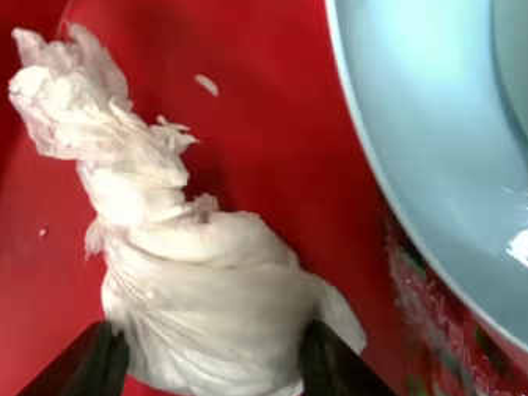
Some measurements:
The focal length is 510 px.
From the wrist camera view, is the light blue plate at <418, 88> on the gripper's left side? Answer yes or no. no
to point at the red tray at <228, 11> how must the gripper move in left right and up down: Move the gripper 0.4 cm to the right and 5.5 cm up.
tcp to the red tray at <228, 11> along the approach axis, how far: About 3.9 cm.
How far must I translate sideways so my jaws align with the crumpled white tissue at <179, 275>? It's 0.5 cm to the left.
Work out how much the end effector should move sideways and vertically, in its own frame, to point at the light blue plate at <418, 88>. Aligning the claw with the light blue plate at <418, 88> in the tool frame takes 4.3 cm to the right and 4.1 cm up.
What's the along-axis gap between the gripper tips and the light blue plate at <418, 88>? 3.1 cm forward.
